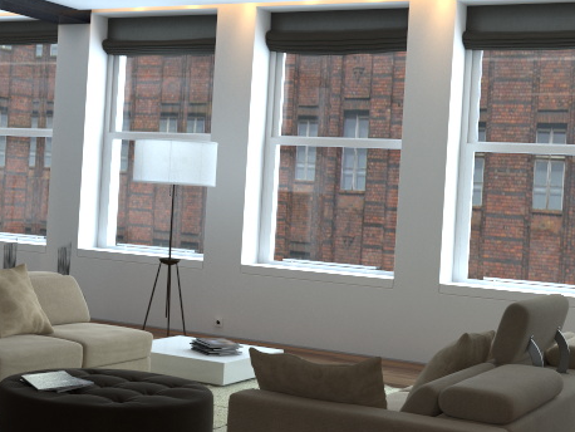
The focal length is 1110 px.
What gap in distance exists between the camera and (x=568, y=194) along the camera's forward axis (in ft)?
30.0

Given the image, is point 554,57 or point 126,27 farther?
point 126,27

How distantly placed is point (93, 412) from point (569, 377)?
2.13 meters

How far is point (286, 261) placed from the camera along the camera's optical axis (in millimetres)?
10218

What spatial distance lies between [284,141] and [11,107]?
329 cm

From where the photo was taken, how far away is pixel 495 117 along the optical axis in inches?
371

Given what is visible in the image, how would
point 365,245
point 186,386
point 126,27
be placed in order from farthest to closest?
point 126,27, point 365,245, point 186,386

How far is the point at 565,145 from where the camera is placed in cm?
918

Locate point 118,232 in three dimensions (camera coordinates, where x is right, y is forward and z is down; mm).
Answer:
(-1686, 11035, 170)

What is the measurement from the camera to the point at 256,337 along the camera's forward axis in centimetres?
997

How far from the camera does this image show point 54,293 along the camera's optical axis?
7.26 m

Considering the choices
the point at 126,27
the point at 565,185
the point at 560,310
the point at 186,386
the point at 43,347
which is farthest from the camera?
the point at 126,27

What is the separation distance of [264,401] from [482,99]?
5.90 metres

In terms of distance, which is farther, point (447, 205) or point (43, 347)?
point (447, 205)

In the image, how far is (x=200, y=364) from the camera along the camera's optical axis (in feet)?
24.7

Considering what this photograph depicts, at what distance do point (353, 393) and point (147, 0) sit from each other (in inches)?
258

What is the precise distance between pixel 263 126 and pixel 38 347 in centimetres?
444

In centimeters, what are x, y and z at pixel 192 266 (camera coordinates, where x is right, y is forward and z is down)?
(-88, 1026, 47)

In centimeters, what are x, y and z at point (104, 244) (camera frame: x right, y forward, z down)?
(-184, 1110, 28)

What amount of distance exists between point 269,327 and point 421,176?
6.29 ft

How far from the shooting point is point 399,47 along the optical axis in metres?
9.68

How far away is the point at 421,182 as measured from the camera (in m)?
9.31

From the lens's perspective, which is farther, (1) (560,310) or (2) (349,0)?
(2) (349,0)
